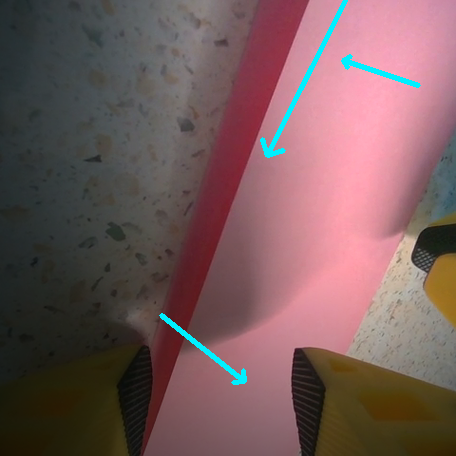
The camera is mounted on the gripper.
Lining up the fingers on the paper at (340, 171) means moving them 3 cm right and 4 cm up.
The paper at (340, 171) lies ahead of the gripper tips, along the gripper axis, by 3 cm.
